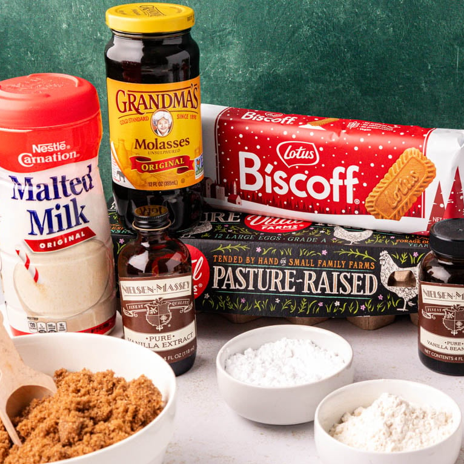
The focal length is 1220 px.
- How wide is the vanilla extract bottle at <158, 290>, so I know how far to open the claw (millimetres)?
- 47 mm
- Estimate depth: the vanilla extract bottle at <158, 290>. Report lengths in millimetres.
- 801 mm
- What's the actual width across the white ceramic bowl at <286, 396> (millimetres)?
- 86 mm
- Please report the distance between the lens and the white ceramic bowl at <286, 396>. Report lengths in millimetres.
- 752 mm
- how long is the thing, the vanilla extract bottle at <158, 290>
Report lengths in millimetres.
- 114 mm
